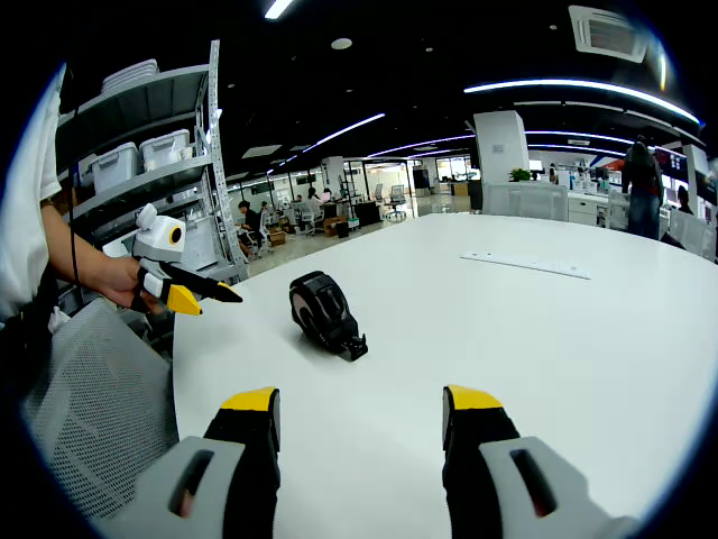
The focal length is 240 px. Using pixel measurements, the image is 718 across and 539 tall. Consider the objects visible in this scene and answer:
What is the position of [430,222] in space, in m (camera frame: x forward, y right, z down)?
(0.922, 0.273, -0.218)

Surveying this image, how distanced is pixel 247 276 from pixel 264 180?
4.89 meters

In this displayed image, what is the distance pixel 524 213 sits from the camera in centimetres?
86.3

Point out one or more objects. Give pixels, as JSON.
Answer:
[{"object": "mesh chair", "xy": [79, 404]}]

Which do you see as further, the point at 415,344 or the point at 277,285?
the point at 277,285

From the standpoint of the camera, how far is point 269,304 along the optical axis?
427mm

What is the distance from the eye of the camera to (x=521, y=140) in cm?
344.8

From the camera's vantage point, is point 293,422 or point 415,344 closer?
point 293,422

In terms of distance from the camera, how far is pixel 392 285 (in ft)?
1.36

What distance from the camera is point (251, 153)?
442.5 centimetres

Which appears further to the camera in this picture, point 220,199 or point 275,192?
point 275,192

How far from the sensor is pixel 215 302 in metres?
0.48

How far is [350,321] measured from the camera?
0.26 meters

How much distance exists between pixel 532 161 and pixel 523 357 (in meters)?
6.95

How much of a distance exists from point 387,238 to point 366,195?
4678mm

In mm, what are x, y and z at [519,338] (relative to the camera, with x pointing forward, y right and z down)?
(219, 177, 70)

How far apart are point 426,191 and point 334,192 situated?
2068 mm

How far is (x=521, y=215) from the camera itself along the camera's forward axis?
34.71 inches
